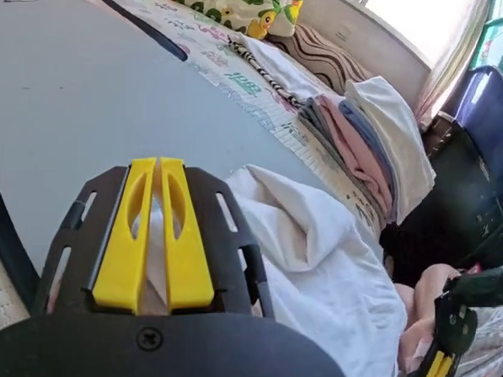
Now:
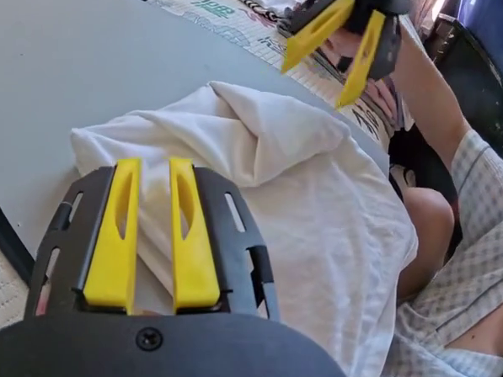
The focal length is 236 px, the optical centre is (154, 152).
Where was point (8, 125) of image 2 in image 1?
[44, 166]
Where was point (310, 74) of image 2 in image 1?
[323, 165]
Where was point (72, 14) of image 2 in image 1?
[116, 56]
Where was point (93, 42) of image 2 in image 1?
[137, 94]
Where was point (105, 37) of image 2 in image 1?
[149, 92]
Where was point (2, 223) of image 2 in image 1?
[32, 282]
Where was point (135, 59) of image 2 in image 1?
[178, 125]
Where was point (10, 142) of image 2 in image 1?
[47, 188]
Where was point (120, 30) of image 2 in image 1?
[163, 88]
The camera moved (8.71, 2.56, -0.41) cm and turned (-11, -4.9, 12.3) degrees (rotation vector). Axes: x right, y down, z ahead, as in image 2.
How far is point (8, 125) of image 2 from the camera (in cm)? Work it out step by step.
In image 1: (44, 166)
Lens distortion: too large to triangulate
Depth ≈ 27.5 cm
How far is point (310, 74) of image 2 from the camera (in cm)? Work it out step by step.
In image 1: (323, 165)
Lens distortion: too large to triangulate
Depth ≈ 45.3 cm
